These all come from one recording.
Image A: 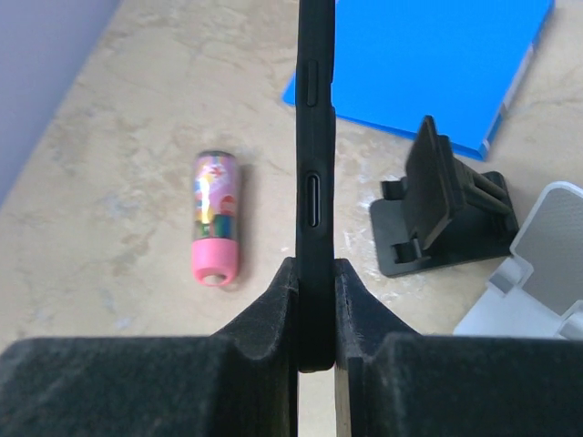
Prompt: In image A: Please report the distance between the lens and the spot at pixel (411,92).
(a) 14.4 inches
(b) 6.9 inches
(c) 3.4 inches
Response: (a) 14.4 inches

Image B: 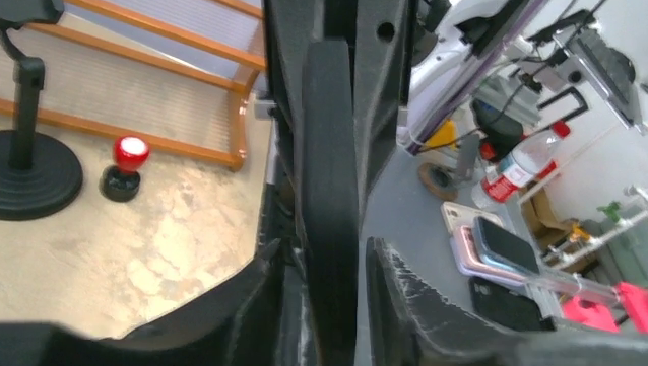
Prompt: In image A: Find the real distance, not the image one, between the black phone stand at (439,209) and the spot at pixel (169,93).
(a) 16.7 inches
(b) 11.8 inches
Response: (a) 16.7 inches

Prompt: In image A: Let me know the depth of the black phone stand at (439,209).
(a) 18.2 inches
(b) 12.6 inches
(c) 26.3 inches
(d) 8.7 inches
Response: (d) 8.7 inches

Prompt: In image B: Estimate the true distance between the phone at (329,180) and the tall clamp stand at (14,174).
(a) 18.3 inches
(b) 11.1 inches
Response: (a) 18.3 inches

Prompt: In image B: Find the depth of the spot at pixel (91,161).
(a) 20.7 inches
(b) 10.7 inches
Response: (a) 20.7 inches

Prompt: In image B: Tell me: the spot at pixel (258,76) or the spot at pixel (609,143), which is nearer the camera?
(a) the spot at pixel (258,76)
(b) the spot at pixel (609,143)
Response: (a) the spot at pixel (258,76)

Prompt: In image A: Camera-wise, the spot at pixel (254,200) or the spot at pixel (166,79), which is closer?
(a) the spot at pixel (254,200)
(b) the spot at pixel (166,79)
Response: (a) the spot at pixel (254,200)

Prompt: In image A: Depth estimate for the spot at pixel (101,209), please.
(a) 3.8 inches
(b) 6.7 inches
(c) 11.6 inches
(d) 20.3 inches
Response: (d) 20.3 inches

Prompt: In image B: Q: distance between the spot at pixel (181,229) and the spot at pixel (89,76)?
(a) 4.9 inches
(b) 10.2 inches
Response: (b) 10.2 inches

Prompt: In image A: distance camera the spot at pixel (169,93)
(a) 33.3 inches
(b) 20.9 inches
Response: (b) 20.9 inches

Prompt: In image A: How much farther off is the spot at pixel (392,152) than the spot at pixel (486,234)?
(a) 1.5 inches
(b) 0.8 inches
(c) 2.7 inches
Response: (c) 2.7 inches

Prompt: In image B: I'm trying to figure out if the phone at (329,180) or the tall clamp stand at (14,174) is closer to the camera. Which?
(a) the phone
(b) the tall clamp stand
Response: (a) the phone

